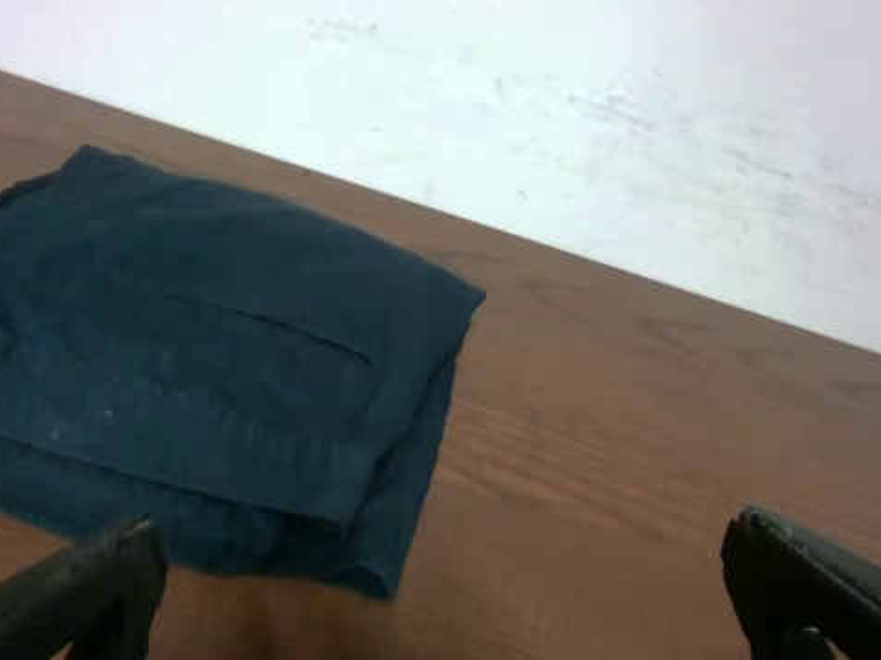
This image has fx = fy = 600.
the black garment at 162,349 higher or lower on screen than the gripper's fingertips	higher
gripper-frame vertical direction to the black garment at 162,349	down
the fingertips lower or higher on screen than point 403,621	higher
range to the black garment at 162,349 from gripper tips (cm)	22
